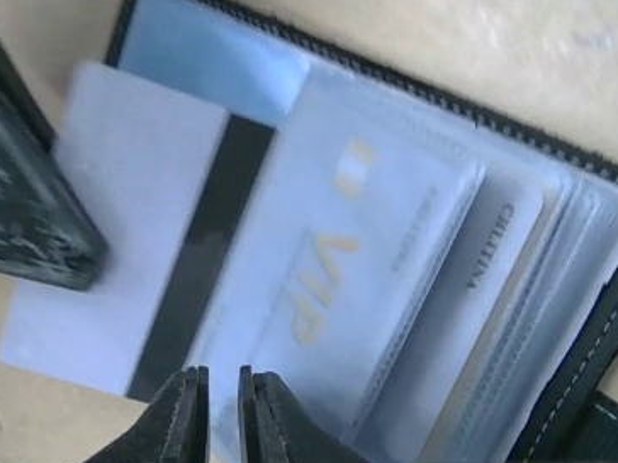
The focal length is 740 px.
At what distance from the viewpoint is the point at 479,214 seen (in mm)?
145

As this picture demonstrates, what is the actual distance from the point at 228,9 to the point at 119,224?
66 mm

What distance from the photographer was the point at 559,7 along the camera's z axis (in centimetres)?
15.5

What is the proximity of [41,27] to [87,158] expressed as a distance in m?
0.099

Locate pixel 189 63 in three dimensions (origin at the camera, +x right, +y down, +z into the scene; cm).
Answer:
(-3.3, -4.6, 19.7)

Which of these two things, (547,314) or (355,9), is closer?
(547,314)

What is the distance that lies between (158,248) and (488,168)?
3.24 inches

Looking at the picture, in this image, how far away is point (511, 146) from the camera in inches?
6.07

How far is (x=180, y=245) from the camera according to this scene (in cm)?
18.2

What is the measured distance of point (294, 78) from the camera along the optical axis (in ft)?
0.590

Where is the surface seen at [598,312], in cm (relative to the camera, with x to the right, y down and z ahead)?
(5.5, 1.6, 14.8)

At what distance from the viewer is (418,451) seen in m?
0.153

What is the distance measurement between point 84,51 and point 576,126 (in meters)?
0.155

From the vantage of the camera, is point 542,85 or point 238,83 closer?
point 542,85

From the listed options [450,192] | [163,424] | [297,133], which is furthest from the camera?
[297,133]

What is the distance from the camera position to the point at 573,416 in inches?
5.96

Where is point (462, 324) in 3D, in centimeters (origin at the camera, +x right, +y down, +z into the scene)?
(2.9, 1.8, 14.6)

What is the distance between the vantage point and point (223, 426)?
0.184m

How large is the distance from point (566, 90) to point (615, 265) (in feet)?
0.121

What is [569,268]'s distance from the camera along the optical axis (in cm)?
14.2

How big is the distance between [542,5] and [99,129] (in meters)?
0.101

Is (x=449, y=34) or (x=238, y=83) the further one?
(x=238, y=83)

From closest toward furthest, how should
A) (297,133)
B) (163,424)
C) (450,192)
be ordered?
(163,424) → (450,192) → (297,133)
